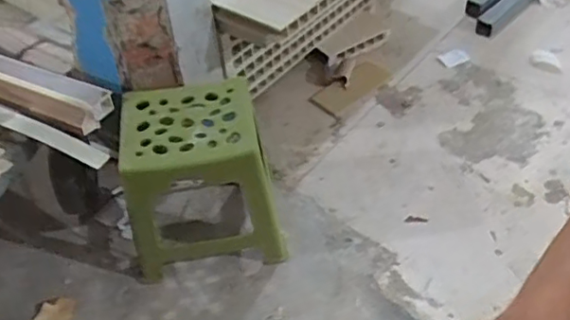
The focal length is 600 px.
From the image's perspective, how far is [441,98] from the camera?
165.2 cm

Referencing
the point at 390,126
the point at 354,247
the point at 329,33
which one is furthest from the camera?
the point at 329,33

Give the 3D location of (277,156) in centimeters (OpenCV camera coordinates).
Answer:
(-1.8, -0.8, 152.3)

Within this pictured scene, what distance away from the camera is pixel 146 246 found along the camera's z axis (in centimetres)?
130.2

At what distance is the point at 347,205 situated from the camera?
1.411 metres

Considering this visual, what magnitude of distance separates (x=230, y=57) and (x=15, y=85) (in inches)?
19.46

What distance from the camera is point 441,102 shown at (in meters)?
1.643

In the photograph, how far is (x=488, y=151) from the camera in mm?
1501

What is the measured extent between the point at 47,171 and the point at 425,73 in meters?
1.047

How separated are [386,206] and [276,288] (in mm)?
330

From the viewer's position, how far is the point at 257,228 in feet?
4.215

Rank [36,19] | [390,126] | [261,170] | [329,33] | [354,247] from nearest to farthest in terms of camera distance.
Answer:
[261,170] < [354,247] < [390,126] < [329,33] < [36,19]

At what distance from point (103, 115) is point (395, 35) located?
952 millimetres

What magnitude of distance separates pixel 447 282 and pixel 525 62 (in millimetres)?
780

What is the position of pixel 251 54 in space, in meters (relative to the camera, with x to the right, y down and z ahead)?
(-0.085, -0.266, 1.522)

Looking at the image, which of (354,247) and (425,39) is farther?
(425,39)

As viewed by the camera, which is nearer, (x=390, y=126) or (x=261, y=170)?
(x=261, y=170)

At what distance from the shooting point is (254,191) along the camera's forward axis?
4.047 feet

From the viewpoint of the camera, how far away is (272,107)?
1613 mm

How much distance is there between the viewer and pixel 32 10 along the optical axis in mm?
2242

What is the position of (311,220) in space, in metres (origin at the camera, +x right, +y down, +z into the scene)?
(0.060, 0.139, 1.399)

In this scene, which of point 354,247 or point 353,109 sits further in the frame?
point 353,109

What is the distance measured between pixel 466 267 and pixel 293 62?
2.427ft
